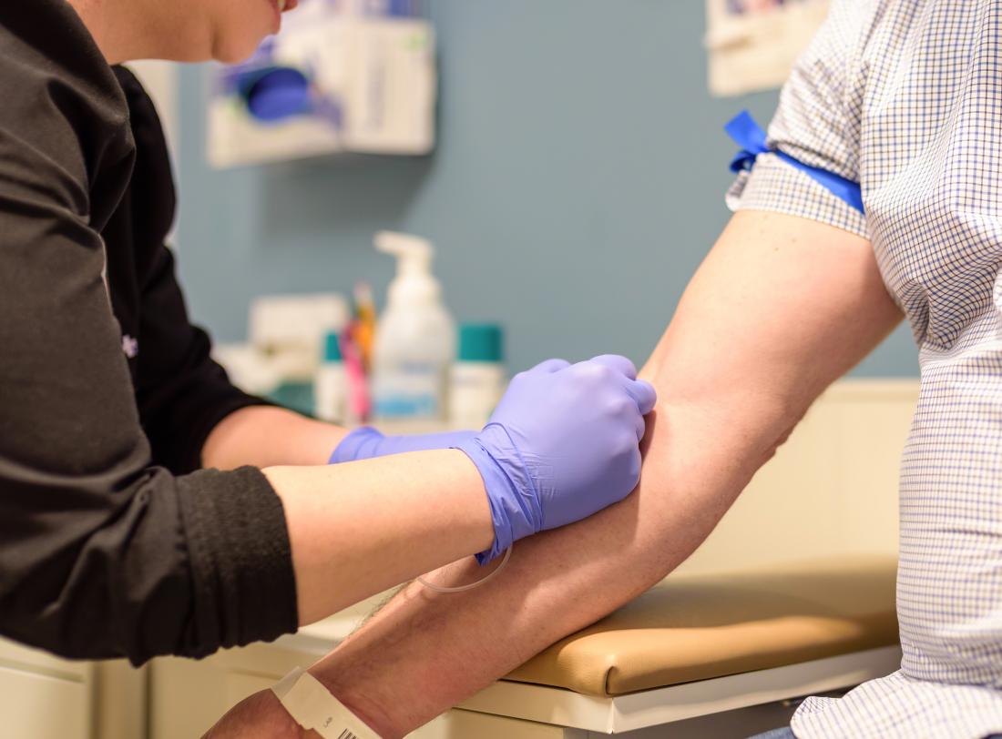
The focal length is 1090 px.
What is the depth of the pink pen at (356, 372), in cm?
170.0
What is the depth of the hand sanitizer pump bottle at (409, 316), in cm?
163.5
